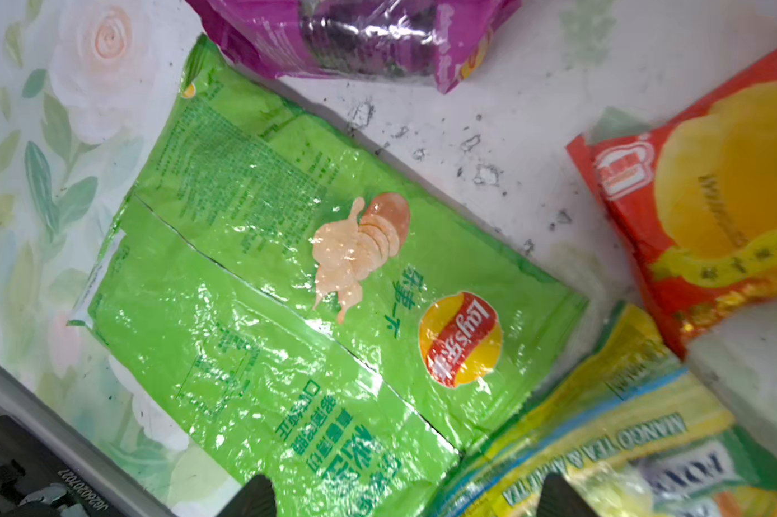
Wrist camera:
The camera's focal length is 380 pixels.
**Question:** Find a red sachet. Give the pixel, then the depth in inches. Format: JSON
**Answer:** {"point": [768, 187], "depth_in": 4.9}

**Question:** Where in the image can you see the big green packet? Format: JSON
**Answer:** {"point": [285, 303]}

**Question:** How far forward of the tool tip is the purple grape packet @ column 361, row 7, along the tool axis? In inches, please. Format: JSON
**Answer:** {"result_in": 3.8}

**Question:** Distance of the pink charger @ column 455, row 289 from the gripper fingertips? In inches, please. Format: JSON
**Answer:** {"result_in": null}

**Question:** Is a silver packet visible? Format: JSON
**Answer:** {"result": false}

